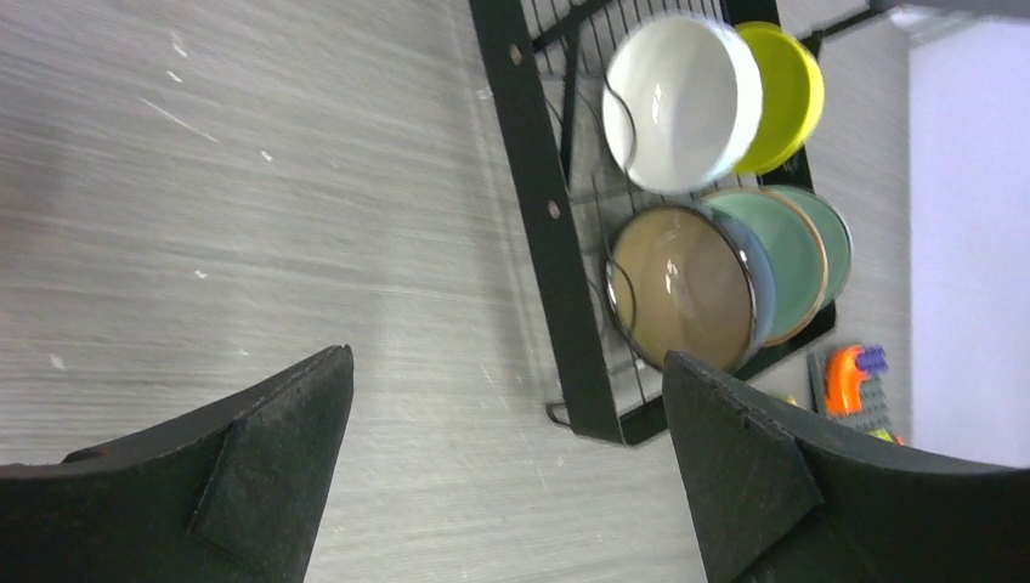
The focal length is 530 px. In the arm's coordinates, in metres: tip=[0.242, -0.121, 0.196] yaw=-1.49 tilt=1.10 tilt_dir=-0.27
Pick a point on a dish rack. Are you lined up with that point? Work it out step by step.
Dish rack: pixel (548, 39)
Spot straight below the gripper: (335, 357)
Offset right in the image: about 0.086 m
Offset up in the image: about 0.177 m
Image right, in the arm's axes = (cos(yaw), sin(yaw)) = (cos(-1.49), sin(-1.49)) = (0.081, -0.997)
Image up, in the arm's axes = (-sin(yaw), cos(yaw)) = (0.997, 0.081)
Move = offset right * image right + offset up * image up = 0.086 * (0.081, -0.997) + 0.177 * (0.997, 0.081) = (0.183, -0.071) m
Goal = tip + move = (0.242, -0.121) + (0.183, -0.071) = (0.425, -0.192) m
Distance to move = sqrt(0.183^2 + (-0.071)^2) = 0.196 m
Lined up (within 0.02 m)? 0.196 >= 0.02, so no
